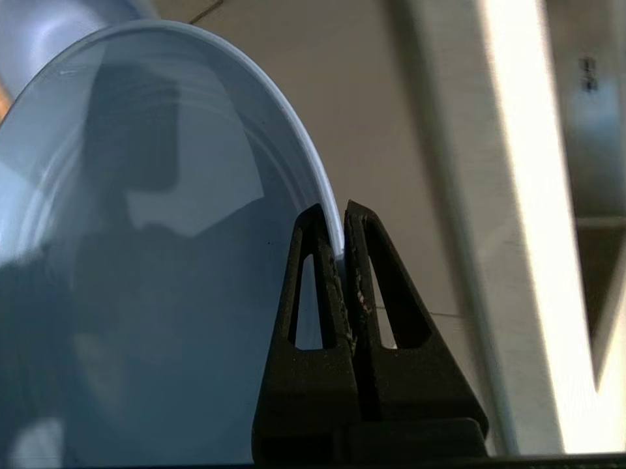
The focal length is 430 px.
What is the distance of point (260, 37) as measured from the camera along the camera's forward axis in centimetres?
35.8

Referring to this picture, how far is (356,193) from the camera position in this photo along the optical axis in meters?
0.365

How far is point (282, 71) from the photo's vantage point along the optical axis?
14.18 inches

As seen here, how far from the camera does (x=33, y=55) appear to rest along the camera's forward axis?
1.102 feet
